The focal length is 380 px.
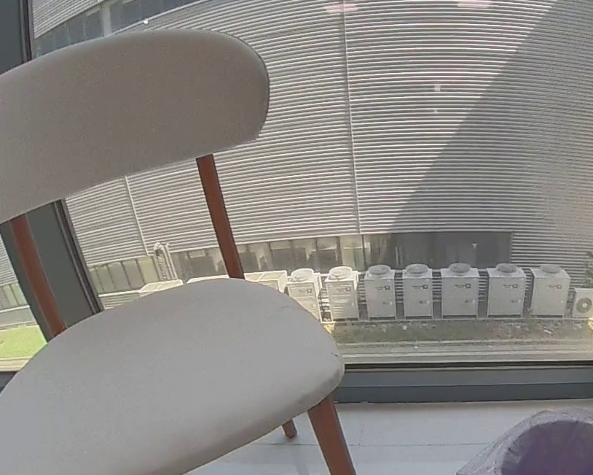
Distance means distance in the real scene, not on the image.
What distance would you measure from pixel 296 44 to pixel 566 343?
0.823 metres

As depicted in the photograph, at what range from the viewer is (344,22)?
0.680 metres

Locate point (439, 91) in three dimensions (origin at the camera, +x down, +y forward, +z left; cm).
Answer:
(-26.8, 65.1, -23.1)

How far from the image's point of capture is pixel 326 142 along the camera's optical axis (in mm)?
733

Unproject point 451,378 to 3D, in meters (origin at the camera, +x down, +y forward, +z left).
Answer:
(0.301, 0.745, -0.332)

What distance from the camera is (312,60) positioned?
71.8cm

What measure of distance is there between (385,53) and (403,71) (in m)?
0.046

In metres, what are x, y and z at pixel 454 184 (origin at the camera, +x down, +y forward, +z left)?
(-0.105, 0.659, -0.273)

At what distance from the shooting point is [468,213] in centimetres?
66.2

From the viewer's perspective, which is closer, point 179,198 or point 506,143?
point 506,143

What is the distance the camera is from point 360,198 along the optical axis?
0.721 m

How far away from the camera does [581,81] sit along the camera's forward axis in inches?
22.07

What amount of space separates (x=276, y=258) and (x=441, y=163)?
369mm

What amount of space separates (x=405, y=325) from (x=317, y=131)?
420 mm

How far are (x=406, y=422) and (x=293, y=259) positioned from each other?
424mm

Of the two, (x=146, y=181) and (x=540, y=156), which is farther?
(x=146, y=181)

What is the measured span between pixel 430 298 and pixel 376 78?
428 millimetres

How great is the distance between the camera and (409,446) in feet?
2.177

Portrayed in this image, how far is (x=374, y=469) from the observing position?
63.3 centimetres

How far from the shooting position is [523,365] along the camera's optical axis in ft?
2.319
